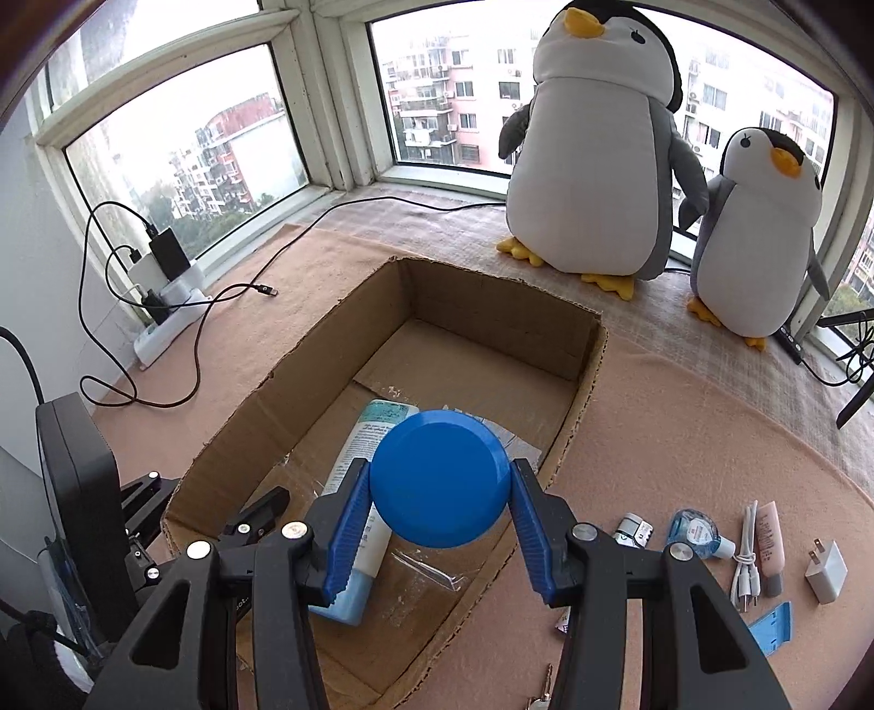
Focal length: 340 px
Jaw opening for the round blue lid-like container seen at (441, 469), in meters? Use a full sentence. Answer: The round blue lid-like container seen at (441, 469) measures 0.046 m across.
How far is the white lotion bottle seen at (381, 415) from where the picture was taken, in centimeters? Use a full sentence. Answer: The z-distance from the camera to the white lotion bottle seen at (381, 415) is 21.4 cm.
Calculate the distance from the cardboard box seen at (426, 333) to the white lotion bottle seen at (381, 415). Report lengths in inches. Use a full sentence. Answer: The estimated distance from the white lotion bottle seen at (381, 415) to the cardboard box seen at (426, 333) is 3.5 in.
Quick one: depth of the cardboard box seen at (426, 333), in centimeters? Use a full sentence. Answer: The range from the camera to the cardboard box seen at (426, 333) is 27.4 cm.
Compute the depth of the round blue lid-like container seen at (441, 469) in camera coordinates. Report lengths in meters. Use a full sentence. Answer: The distance between the lens and the round blue lid-like container seen at (441, 469) is 0.106 m.
